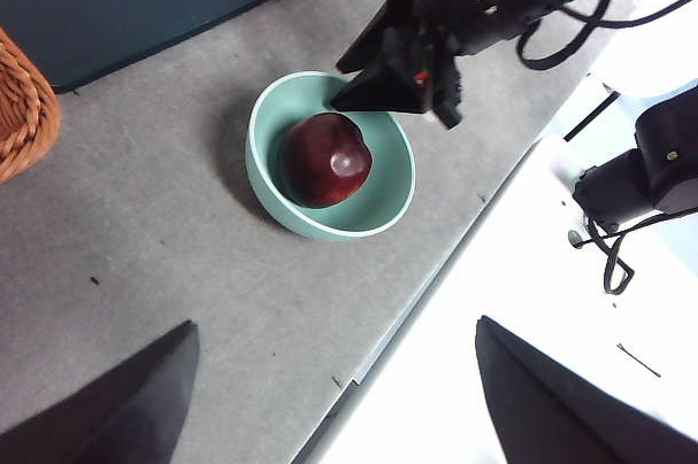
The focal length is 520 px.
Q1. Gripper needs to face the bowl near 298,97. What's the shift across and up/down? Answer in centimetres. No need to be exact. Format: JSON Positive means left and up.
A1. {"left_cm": 3, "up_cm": 2}

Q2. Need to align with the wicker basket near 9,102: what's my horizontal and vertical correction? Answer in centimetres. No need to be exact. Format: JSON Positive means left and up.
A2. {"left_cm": 16, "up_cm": 3}

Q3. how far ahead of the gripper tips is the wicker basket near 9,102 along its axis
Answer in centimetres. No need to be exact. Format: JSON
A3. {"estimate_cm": 16}

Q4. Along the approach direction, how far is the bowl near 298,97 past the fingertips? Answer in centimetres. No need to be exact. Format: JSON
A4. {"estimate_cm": 27}

